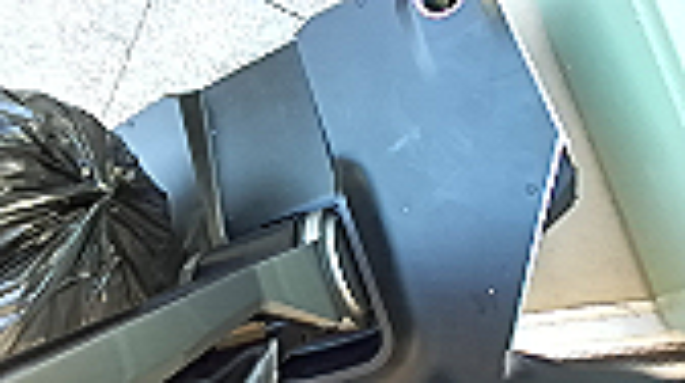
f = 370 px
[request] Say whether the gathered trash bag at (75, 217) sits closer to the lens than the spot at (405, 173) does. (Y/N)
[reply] Y
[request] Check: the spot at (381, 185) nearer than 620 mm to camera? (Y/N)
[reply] Y
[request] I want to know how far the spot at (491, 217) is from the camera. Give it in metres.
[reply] 0.356 m
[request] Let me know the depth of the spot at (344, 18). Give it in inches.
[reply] 17.6 in
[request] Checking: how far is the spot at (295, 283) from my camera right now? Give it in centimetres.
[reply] 29.6 cm
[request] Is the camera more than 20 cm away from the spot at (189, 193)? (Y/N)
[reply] Y
